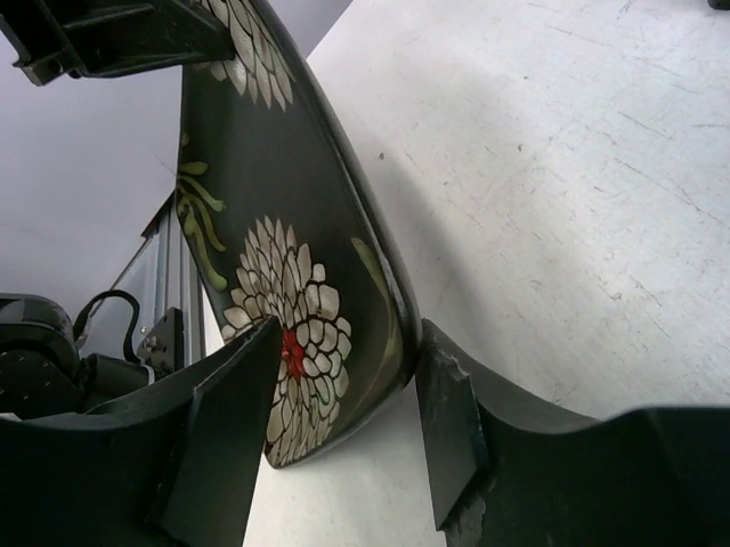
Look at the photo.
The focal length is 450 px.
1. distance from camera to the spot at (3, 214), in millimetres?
545
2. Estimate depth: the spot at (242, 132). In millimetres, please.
217
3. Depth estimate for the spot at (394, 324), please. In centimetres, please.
13.1
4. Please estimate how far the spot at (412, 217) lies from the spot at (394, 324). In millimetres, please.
135
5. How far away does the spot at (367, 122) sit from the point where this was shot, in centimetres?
33.7
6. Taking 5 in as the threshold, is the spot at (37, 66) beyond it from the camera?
yes
